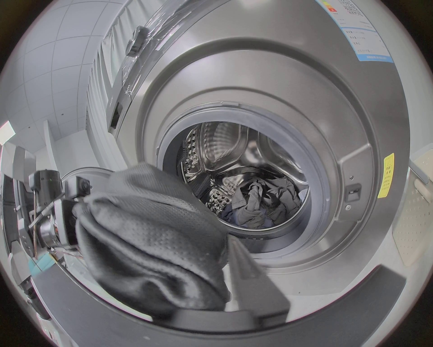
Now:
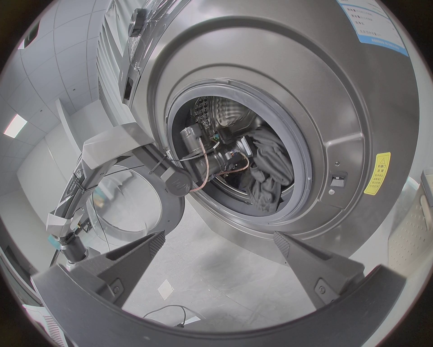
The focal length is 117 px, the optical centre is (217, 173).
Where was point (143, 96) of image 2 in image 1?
[132, 125]
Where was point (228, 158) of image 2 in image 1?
moved
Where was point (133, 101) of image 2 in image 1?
[120, 131]
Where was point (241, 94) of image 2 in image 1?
[252, 118]
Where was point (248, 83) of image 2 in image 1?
[259, 106]
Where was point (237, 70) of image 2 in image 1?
[246, 93]
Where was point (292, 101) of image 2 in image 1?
[306, 122]
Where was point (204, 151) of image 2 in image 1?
moved
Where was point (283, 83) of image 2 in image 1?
[296, 105]
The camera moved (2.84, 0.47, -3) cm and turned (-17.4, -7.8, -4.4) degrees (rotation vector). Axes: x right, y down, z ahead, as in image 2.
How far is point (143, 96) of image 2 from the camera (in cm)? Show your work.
In image 1: (132, 125)
Lens distortion: too large to triangulate
Estimated depth ≈ 22.0 cm
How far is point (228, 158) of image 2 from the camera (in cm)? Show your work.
In image 1: it moved, so can't triangulate
Estimated depth ≈ 25.0 cm
